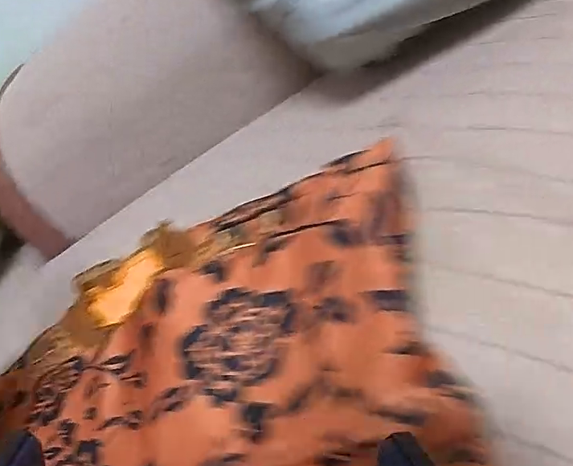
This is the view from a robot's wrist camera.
**i need the depth for point x=44, y=156
In centimetres, please. Round it.**
54

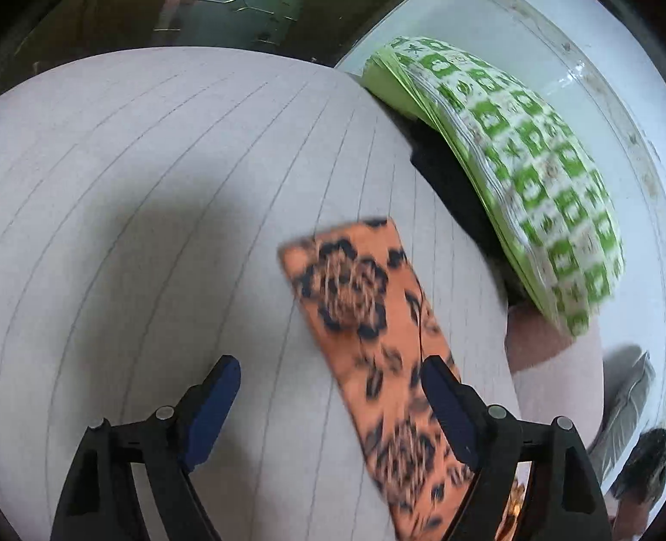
**i need the depth for point x=386, y=204
In centimetres, please. Round it.**
23

